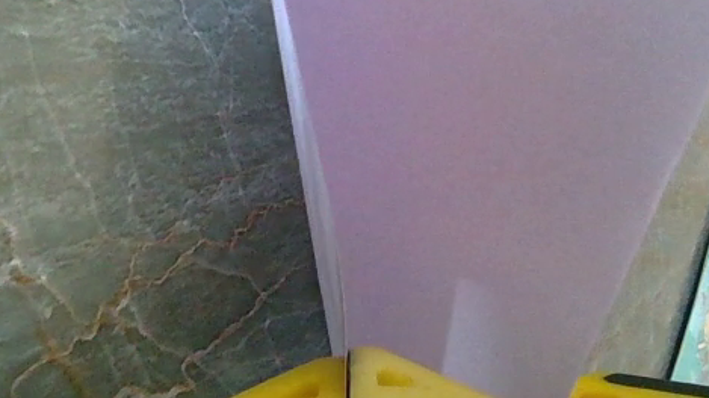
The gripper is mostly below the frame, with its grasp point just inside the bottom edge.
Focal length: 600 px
<question>Please say if the paper near (499, 94) is on the left or right of the tool.
1. right
2. left</question>
<answer>1</answer>
<question>How far is the paper near (499, 94) in front of your fingers, counting only the direction they point?
1. 23 mm
2. 49 mm</question>
<answer>2</answer>
<question>Based on the wrist camera, what up or down move of the end effector aligns it with the paper near (499, 94)?
1. 30 mm down
2. 30 mm up</question>
<answer>2</answer>
